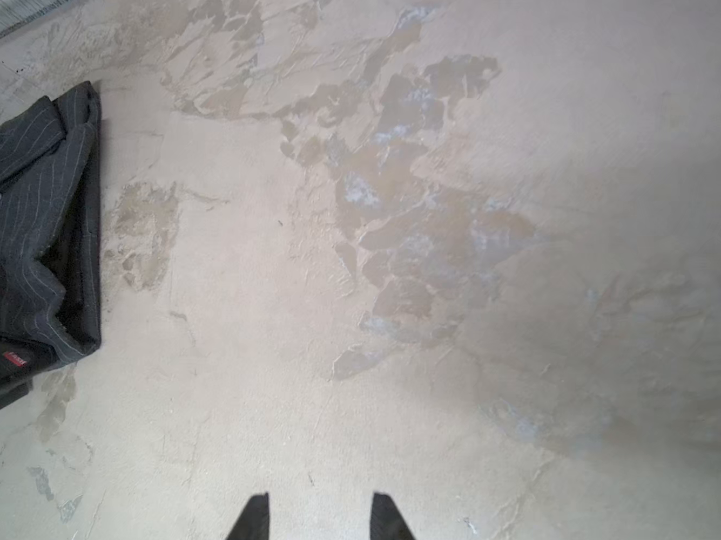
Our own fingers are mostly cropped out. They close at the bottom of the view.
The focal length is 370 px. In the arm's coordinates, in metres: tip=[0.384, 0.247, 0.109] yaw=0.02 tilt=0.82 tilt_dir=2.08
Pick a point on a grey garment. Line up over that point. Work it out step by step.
Grey garment: pixel (18, 190)
Where the gripper would land: (401, 468)
Error right in the image ≈ -0.358 m
Error up in the image ≈ 0.221 m
Image right, in the arm's axes = (cos(yaw), sin(yaw)) = (cos(0.02), sin(0.02)) = (1.000, 0.020)
Image up, in the arm's axes = (-sin(yaw), cos(yaw)) = (-0.020, 1.000)
Move = error right · image right + error up · image up = -0.358 · (1.000, 0.020) + 0.221 · (-0.020, 1.000) = (-0.362, 0.214) m
Goal = tip + move = (0.384, 0.247) + (-0.362, 0.214) = (0.022, 0.461) m
Length of the move = √((-0.362)² + 0.214²) = 0.421 m
Lined up to begin with (within 0.02 m)? 0.421 ≥ 0.02, so no
